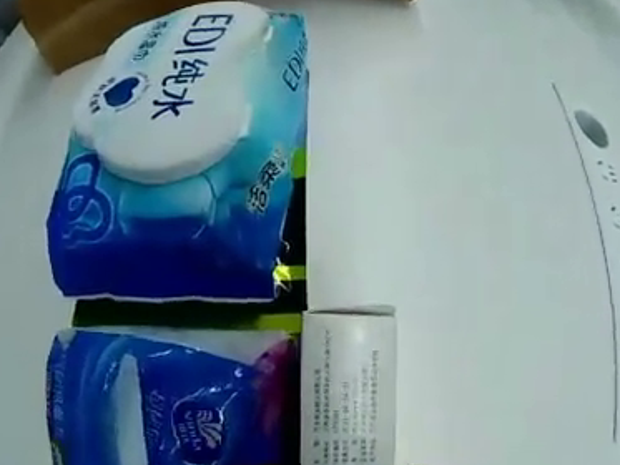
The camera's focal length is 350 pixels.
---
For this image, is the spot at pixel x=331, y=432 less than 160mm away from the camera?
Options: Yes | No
Yes
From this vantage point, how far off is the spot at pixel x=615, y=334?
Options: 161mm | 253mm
161mm
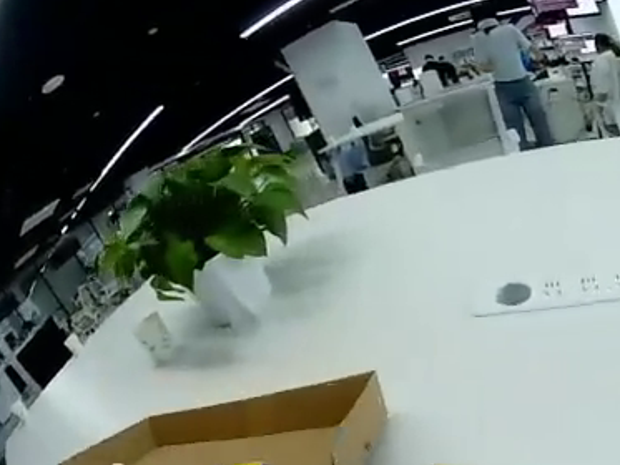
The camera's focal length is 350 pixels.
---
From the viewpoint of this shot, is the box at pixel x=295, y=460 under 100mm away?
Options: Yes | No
No
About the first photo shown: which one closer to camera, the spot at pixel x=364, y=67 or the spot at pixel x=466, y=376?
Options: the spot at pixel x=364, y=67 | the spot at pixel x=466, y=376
the spot at pixel x=466, y=376
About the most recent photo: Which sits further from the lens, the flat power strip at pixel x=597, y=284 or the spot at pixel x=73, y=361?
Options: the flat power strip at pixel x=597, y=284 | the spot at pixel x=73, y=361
the spot at pixel x=73, y=361
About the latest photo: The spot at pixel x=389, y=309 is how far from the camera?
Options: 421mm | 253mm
421mm
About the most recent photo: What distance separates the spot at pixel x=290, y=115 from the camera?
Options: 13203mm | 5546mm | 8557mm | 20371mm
5546mm
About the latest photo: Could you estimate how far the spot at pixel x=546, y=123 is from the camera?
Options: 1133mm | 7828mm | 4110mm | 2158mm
2158mm
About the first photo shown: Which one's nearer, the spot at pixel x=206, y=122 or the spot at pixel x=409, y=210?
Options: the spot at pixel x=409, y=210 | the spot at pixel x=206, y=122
the spot at pixel x=206, y=122
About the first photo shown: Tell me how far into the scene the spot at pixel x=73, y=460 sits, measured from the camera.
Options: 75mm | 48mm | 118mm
75mm
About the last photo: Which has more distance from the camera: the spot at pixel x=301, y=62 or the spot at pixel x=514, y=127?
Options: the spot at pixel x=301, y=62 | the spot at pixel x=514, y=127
the spot at pixel x=301, y=62
